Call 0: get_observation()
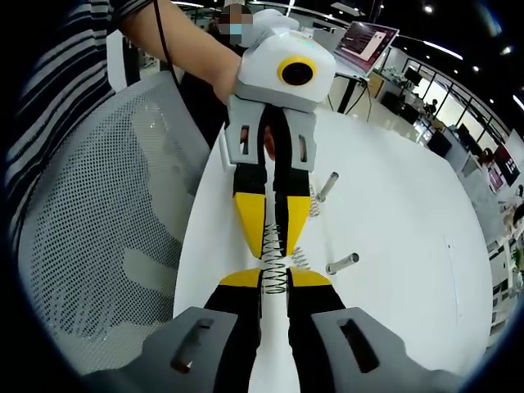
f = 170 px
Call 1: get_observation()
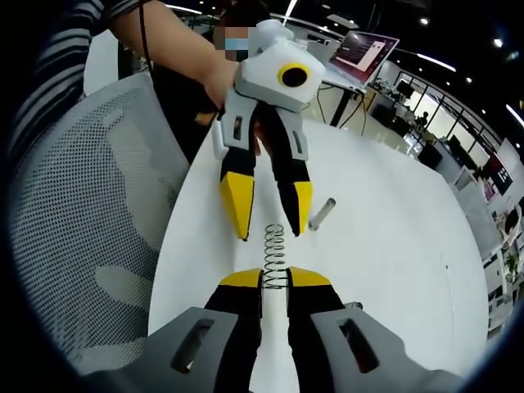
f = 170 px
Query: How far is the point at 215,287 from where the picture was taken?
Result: 6.3 in
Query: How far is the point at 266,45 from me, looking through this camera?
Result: 4.2 in
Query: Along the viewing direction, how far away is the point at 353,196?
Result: 11.9 in
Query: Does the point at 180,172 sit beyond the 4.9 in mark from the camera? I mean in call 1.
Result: yep
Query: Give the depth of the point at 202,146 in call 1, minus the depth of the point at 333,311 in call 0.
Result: 9.8 in
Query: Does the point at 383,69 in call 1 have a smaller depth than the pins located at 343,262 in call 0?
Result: nope
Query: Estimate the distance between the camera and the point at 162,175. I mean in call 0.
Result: 8.1 in
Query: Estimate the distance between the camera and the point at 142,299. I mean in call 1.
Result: 5.7 in
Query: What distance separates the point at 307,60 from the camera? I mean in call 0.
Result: 3.4 in
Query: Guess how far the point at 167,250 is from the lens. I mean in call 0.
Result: 8.0 in
